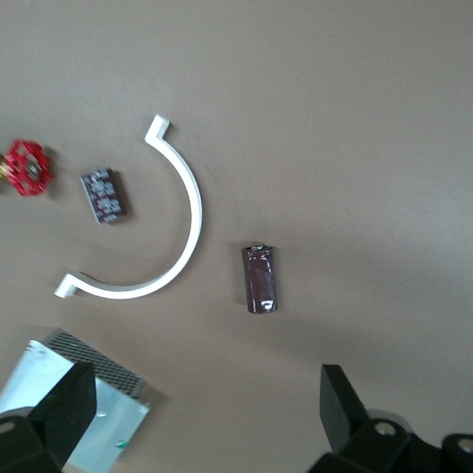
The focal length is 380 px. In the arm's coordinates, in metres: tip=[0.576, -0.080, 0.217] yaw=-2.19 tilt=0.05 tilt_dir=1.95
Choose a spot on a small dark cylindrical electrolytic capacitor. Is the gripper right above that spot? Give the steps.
Small dark cylindrical electrolytic capacitor: pixel (255, 256)
Spot straight below the gripper: (227, 274)
Offset right in the picture ≈ 0.028 m
Offset up in the picture ≈ 0.021 m
Picture right, in the arm's axes = (cos(yaw), sin(yaw)) = (cos(-2.19), sin(-2.19)) = (-0.580, -0.814)
Picture up, in the arm's axes = (-sin(yaw), cos(yaw)) = (0.814, -0.580)
Move = offset right · picture right + offset up · picture up = 0.028 · (-0.580, -0.814) + 0.021 · (0.814, -0.580) = (0.001, -0.035) m
Goal = tip + move = (0.576, -0.080) + (0.001, -0.035) = (0.577, -0.115) m
Distance to move = √(0.001² + (-0.035)²) = 0.035 m
Lined up (within 0.02 m)? 0.035 ≥ 0.02, so no
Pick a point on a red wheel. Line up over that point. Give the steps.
Red wheel: pixel (28, 162)
Spot straight below the gripper: (227, 274)
Offset right in the picture ≈ -0.172 m
Offset up in the picture ≈ 0.112 m
Picture right, in the arm's axes = (cos(yaw), sin(yaw)) = (cos(-2.19), sin(-2.19)) = (-0.580, -0.814)
Picture up, in the arm's axes = (-sin(yaw), cos(yaw)) = (0.814, -0.580)
Move = offset right · picture right + offset up · picture up = -0.172 · (-0.580, -0.814) + 0.112 · (0.814, -0.580) = (0.191, 0.075) m
Goal = tip + move = (0.576, -0.080) + (0.191, 0.075) = (0.767, -0.005) m
Distance to move = √(0.191² + 0.075²) = 0.205 m
Lined up already (within 0.02 m)? 0.205 ≥ 0.02, so no
